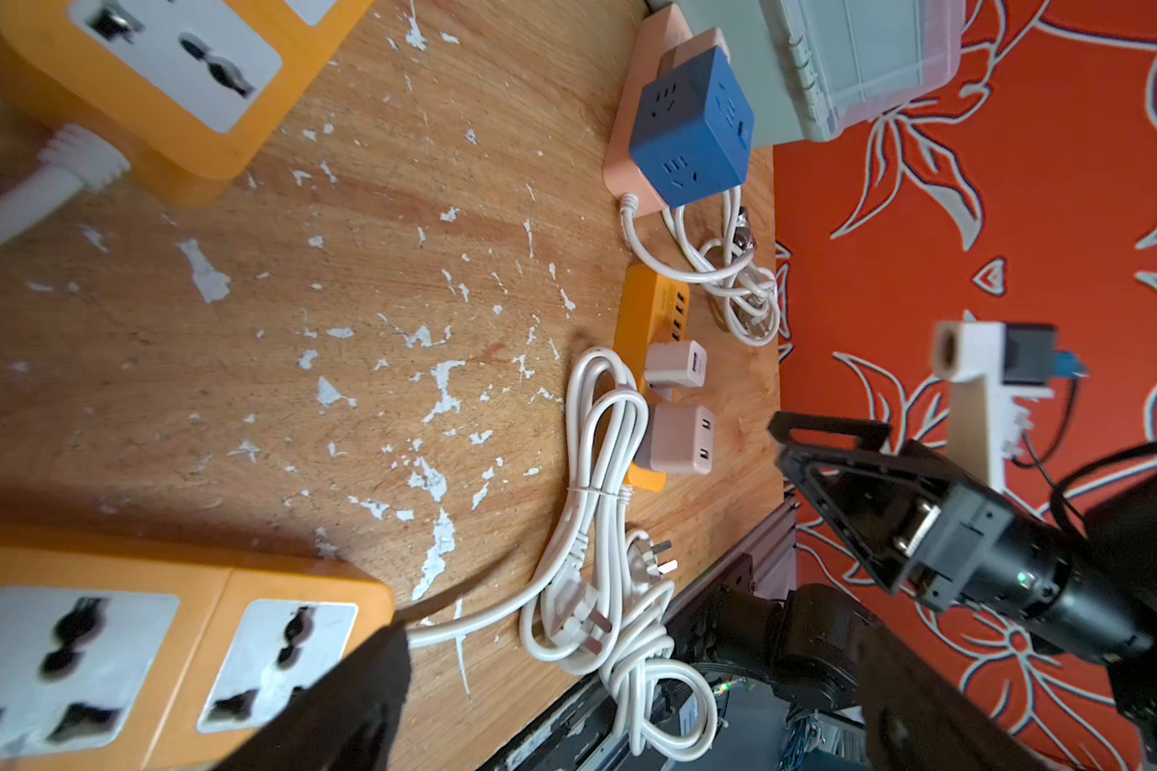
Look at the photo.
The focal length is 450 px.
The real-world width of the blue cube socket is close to 84 millimetres.
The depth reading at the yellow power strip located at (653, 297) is 331 millimetres.
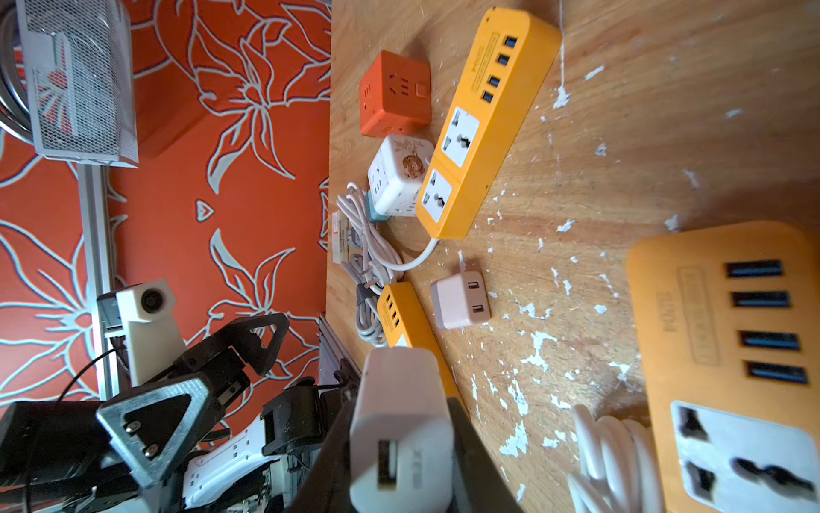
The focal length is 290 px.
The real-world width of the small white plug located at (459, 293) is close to 48 millimetres.
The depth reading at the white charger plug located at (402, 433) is 66 millimetres.
